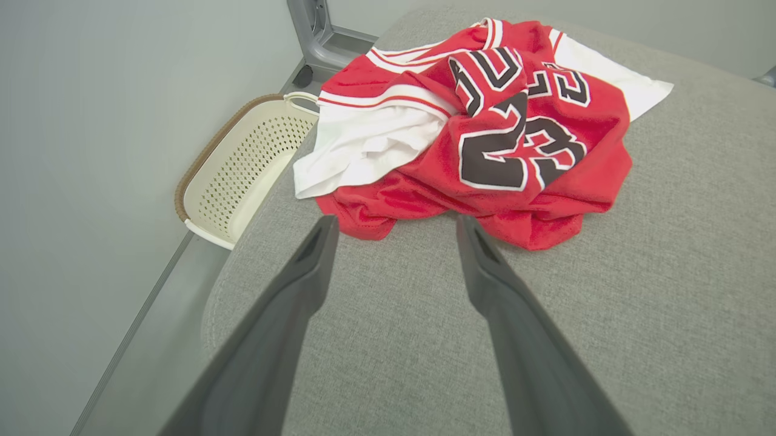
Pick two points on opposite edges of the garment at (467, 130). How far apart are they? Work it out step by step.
Real size ≈ 24.8 cm
Opposite edges: (319, 121), (621, 141)
Apparent size = √((621 - 319)² + (141 - 121)²) = 303 px
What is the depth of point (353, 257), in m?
0.22
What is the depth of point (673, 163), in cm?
23.8
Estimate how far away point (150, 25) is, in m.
0.37
